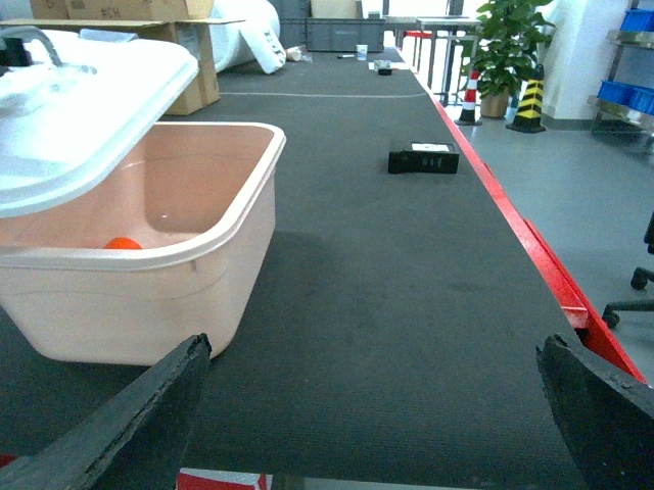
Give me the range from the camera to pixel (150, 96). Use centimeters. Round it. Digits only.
35
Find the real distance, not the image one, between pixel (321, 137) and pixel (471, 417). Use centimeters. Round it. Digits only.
84
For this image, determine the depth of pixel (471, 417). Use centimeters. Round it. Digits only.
34
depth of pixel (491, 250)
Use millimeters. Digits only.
566
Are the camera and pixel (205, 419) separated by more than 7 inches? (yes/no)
Yes
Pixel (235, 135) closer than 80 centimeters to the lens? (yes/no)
Yes
